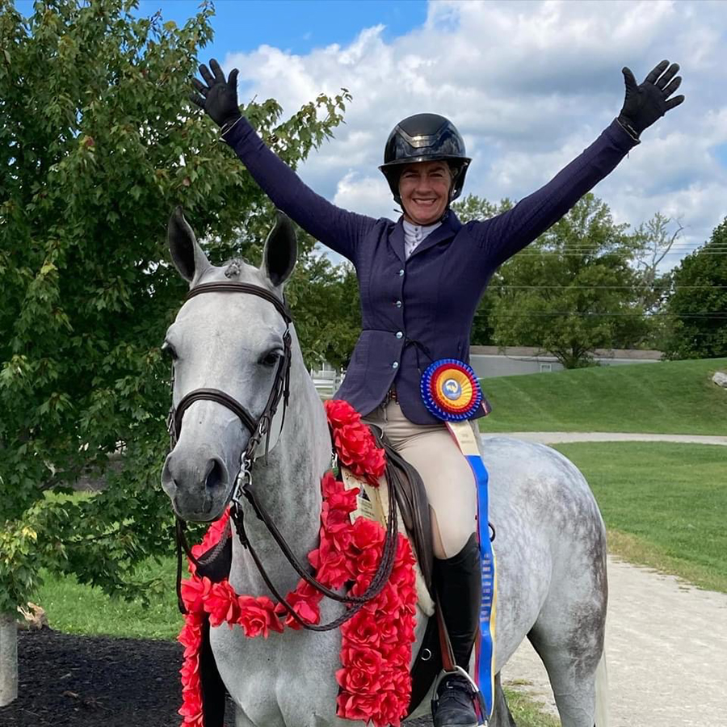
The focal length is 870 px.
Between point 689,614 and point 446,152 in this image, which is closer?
point 446,152

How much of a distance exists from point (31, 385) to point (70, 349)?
0.42 m

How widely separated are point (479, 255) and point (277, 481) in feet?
4.24

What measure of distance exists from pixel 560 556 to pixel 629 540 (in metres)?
8.56

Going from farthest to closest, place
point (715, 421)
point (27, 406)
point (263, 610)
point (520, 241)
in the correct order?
point (715, 421), point (27, 406), point (520, 241), point (263, 610)

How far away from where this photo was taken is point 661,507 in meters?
14.7

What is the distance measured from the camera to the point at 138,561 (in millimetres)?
5242

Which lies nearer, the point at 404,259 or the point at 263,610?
the point at 263,610

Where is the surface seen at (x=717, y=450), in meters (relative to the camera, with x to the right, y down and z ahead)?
(9.65, 2.37, 23.70)

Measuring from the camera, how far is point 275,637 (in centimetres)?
282

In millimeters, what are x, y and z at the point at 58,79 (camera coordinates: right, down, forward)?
(-1694, -1577, 4832)

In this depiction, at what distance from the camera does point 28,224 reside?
16.1 feet

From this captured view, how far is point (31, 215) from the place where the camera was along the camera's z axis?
4.97m

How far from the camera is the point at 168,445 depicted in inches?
191

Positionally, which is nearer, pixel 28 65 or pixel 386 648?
pixel 386 648

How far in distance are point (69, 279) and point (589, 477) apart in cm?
1437

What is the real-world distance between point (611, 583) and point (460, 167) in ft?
24.7

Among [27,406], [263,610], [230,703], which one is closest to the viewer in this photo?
[263,610]

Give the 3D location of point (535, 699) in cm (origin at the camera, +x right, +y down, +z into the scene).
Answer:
(124, 243, 628)

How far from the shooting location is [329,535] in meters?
2.83

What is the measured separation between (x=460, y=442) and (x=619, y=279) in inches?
1987

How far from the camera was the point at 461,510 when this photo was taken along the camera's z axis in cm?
321

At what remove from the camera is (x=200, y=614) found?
3.02 meters
